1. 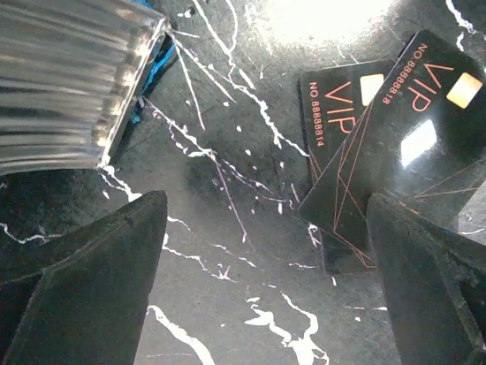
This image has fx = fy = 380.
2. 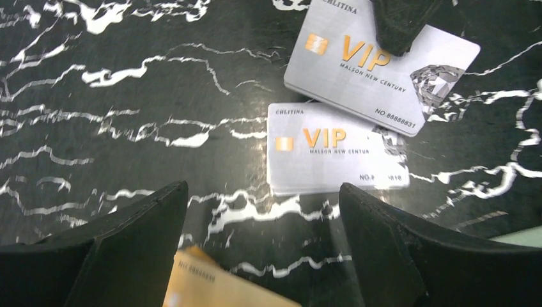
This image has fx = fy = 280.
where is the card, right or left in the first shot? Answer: Right.
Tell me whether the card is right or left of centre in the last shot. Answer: Right.
